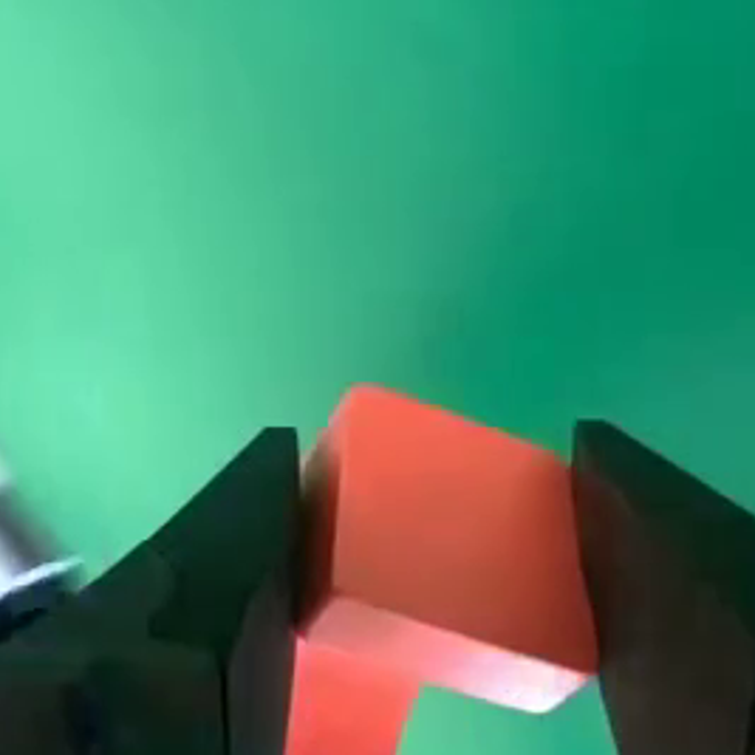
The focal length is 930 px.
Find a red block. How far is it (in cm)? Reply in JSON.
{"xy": [445, 583], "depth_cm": 9.1}
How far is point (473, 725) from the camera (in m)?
0.187
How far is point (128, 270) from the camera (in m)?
0.179
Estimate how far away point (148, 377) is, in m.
0.190
